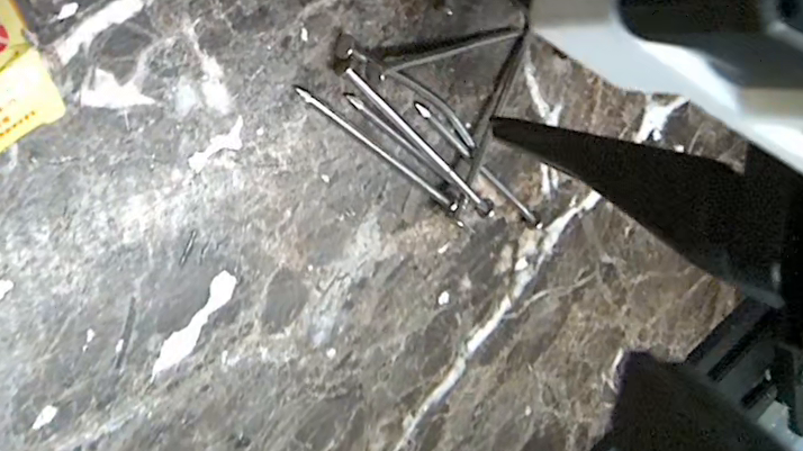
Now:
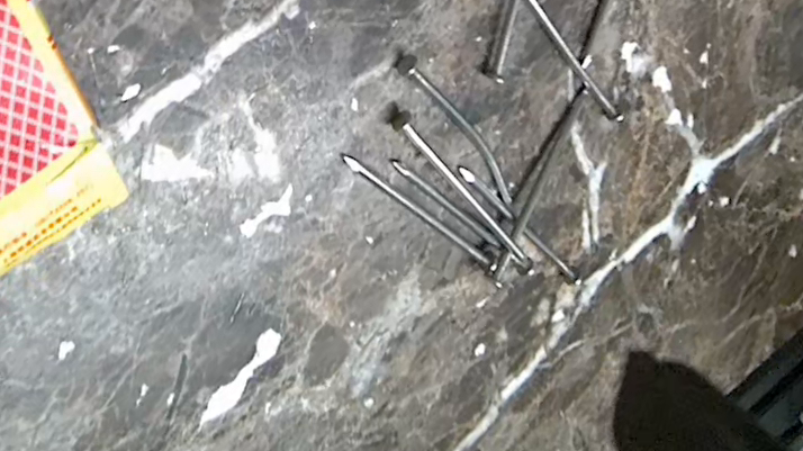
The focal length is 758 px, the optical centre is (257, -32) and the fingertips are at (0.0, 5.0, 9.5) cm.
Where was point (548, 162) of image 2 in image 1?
[502, 102]
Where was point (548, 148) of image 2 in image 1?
[501, 87]
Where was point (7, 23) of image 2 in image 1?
out of view
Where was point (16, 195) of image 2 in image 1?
out of view
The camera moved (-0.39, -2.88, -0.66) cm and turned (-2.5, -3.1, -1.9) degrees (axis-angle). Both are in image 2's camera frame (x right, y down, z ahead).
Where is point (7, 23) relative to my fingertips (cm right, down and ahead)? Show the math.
In image 1: out of view, so can't triangulate
Depth by eye ≈ 15.4 cm
Right of the camera = (x - centre x) * depth / focal length = (7 - 257) * 15.4 / 758 = -5.1 cm
Down from the camera = (y - centre y) * depth / focal length = (23 - (-32)) * 15.4 / 758 = 1.1 cm
Offset = (right, down, depth) - fingertips = (-5.1, 1.1, 15.4) - (0.0, 5.0, 9.5) = (-5.1, -3.9, 5.9) cm
Between the fingers? no
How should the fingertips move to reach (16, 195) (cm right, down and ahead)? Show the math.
In image 1: out of view, so can't triangulate
Depth by eye ≈ 15.8 cm
Right of the camera ≈ -5.0 cm
Down from the camera ≈ 4.4 cm
Offset = (right, down, depth) - fingertips = (-5.0, 4.4, 15.8) - (0.0, 5.0, 9.5) = (-5.0, -0.6, 6.3) cm
Between the fingers? no
